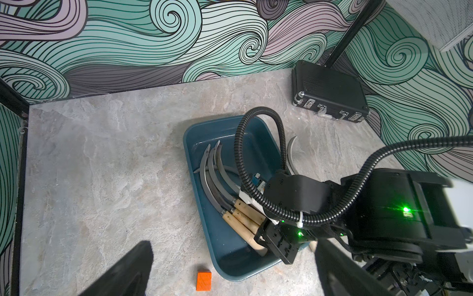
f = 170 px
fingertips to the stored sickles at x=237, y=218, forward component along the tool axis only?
236 millimeters
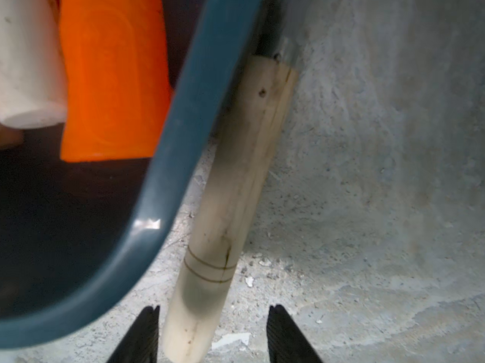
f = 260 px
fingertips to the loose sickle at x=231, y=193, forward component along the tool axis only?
23 millimeters
